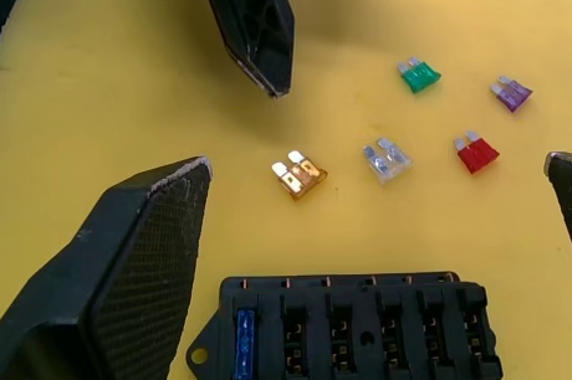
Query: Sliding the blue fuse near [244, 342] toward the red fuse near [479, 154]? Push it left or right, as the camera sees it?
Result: right
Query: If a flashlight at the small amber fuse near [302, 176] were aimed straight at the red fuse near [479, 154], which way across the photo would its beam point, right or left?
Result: right
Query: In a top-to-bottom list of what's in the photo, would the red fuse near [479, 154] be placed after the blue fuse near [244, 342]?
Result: no
